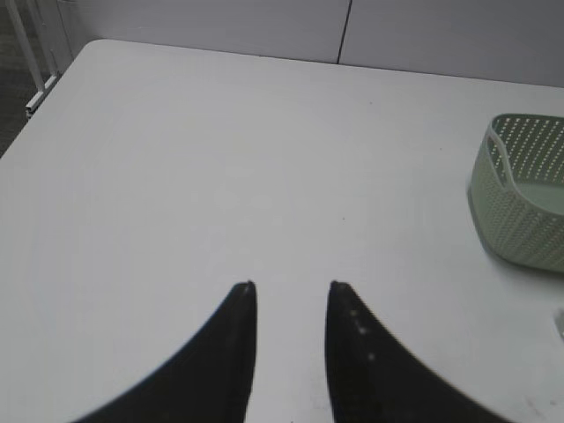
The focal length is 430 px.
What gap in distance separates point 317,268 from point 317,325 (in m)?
0.05

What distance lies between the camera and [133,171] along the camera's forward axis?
1.502 feet

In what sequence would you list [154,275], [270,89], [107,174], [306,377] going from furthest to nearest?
[270,89], [107,174], [154,275], [306,377]

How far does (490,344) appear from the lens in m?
0.34

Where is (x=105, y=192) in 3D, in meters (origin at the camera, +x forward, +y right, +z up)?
(0.436, -0.177, 0.005)

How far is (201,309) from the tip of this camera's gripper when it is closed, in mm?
250

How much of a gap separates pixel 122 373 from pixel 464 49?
575 mm

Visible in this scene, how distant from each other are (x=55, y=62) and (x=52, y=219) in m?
0.38

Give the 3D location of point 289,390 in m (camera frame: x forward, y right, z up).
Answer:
(0.314, 0.005, -0.139)

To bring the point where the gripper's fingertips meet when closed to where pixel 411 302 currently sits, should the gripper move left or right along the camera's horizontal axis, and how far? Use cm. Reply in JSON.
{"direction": "right", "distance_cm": 10.7}

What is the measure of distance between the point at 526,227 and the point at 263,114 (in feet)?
1.04

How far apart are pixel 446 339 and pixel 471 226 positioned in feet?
0.42

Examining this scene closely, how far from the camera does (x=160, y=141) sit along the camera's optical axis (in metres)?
0.49

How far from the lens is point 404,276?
15.11 inches

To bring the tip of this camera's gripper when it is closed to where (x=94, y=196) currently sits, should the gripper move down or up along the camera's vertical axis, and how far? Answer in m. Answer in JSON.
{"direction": "up", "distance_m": 0.036}

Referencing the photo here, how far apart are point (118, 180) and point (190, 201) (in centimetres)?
8.2

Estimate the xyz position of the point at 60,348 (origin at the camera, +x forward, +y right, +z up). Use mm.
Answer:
(331, -168, -115)

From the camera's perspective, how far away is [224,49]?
64.6 centimetres

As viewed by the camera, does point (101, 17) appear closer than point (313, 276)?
No

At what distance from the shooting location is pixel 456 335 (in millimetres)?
349

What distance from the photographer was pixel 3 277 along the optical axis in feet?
1.21

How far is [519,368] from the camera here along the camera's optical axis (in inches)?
13.11

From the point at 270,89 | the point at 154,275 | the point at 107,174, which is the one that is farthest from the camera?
the point at 270,89

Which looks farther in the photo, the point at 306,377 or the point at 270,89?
the point at 270,89

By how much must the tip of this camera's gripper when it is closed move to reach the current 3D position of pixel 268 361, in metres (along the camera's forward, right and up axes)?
(0.208, -0.013, -0.089)

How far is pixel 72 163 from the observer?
462mm

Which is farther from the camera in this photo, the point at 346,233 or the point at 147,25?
the point at 147,25
